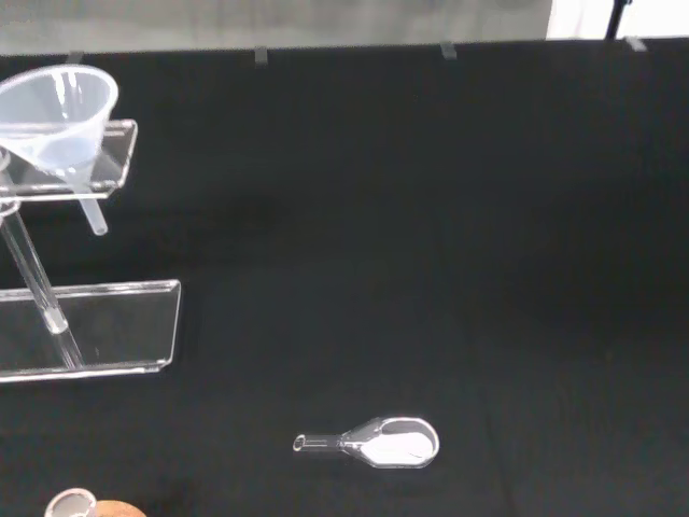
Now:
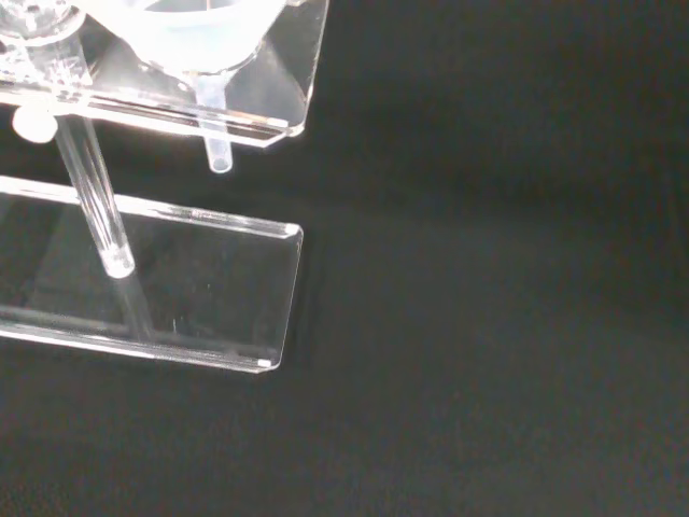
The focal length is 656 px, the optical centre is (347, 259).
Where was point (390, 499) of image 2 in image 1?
[251, 425]
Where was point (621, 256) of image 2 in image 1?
[400, 261]
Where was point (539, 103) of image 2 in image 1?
[341, 183]
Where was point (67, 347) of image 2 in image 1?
[27, 380]
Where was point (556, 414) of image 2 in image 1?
[359, 357]
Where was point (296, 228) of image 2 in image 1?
[176, 282]
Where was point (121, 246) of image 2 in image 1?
[54, 308]
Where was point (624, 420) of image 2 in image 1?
[405, 353]
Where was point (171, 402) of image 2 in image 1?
[100, 398]
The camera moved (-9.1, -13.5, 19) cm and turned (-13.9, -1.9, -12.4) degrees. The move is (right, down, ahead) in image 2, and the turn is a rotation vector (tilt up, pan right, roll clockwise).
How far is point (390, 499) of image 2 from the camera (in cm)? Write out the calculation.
In image 1: (251, 425)
Lens distortion: small
Without the rotation = (251, 425) rotated by (13.9, 1.9, 12.4) degrees = (260, 242)
Disparity in y = 242 - 499 = -257 px
Pixels from centre = 242 - 259 = -17 px
Depth = (focal length · move down - pixels from centre · move ahead) / disparity = (656 · (-13.5) - (-17) · 19) / (-257) = (-8856 - (-323)) / (-257) = -8533 / (-257) = 33.2 cm
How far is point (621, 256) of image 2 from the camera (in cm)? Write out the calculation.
In image 1: (400, 261)
Lens distortion: small
Without the rotation = (400, 261) rotated by (13.9, 1.9, 12.4) degrees = (439, 114)
Disparity in x = 439 - 621 = -182 px
Pixels from centre = 439 - 347 = 92 px
Depth = (focal length · move right - pixels from centre · move ahead) / disparity = (656 · (-9.1) - 92 · 19) / (-182) = (-5969.6 - 1748) / (-182) = -7717.6 / (-182) = 42.4 cm
